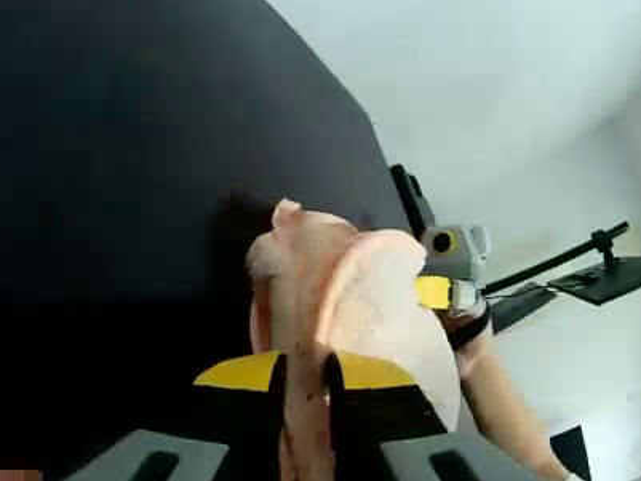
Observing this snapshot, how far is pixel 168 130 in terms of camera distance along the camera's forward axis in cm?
14.4

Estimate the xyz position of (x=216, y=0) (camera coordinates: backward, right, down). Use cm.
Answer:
(-23.9, -9.3, -21.5)

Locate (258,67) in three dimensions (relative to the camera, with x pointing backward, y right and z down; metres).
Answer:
(-0.275, -0.056, -0.156)

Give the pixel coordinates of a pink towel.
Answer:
(342, 312)

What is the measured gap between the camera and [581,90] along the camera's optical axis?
3.526 feet

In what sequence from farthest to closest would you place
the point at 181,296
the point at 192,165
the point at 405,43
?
1. the point at 405,43
2. the point at 192,165
3. the point at 181,296

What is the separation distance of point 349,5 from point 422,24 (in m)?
0.187

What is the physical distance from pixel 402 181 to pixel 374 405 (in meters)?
1.361

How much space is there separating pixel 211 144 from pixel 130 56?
0.067 meters

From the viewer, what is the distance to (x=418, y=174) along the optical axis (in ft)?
4.993

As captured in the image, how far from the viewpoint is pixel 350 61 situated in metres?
0.632

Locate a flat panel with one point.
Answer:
[613, 274]

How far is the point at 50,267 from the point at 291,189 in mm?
191

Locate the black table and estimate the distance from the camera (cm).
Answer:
(72,138), 9.2 cm

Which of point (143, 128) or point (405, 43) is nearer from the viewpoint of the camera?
point (143, 128)

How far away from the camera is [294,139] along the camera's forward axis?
0.294 metres

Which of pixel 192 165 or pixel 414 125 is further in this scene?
pixel 414 125

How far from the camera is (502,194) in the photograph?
6.878 ft

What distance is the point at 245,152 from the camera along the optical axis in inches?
8.10

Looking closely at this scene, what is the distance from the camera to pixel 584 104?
1246 millimetres
